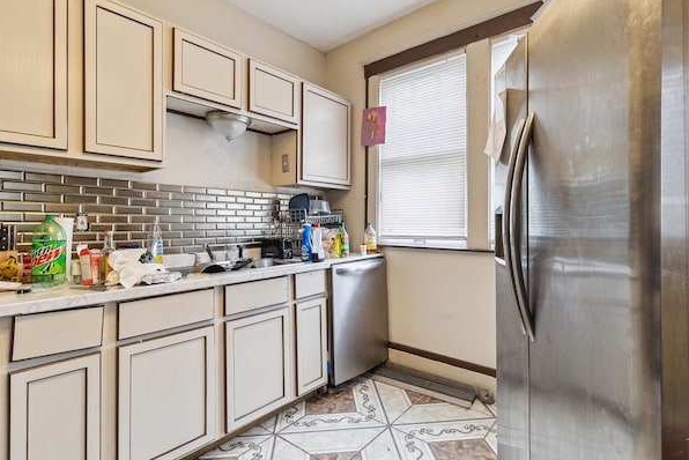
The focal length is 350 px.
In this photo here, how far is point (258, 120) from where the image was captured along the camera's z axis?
2.25 metres

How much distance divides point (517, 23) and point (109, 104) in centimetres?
231

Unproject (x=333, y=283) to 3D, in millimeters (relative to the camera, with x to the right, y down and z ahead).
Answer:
(-73, 351, 2285)

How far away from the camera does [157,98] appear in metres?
1.72

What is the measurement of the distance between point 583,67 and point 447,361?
217 cm

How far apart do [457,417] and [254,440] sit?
45.1 inches

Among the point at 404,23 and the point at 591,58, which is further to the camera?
the point at 404,23

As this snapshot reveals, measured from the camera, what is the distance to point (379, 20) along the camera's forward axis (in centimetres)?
266

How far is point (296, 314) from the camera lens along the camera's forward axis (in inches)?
81.7

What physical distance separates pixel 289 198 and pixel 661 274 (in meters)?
2.46

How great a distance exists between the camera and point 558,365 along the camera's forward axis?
81 cm

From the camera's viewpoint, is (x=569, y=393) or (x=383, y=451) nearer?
(x=569, y=393)

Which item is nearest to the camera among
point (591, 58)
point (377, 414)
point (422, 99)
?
point (591, 58)

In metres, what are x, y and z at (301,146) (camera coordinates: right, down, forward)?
(-0.31, -0.60, 2.48)

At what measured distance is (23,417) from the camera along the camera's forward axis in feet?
3.79

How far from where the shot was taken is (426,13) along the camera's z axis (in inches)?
98.7

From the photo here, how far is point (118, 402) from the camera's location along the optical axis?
1.36 m

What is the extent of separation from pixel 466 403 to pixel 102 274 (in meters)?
2.14

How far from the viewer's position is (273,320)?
1.94 m

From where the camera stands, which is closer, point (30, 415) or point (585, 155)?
point (585, 155)

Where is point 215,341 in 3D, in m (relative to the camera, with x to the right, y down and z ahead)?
(-0.62, 0.54, 1.68)

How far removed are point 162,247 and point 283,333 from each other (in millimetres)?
847

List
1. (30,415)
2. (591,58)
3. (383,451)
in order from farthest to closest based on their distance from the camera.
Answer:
(383,451)
(30,415)
(591,58)
